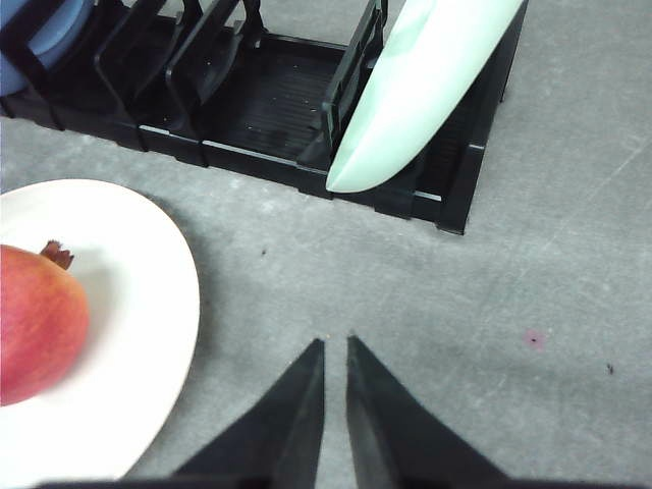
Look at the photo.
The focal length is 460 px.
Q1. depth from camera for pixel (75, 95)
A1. 33.6 centimetres

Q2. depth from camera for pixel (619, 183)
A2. 27.5 centimetres

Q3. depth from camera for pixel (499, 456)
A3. 21.7 centimetres

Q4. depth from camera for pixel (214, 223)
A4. 29.4 centimetres

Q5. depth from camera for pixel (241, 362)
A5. 25.2 centimetres

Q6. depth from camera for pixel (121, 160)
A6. 32.6 centimetres

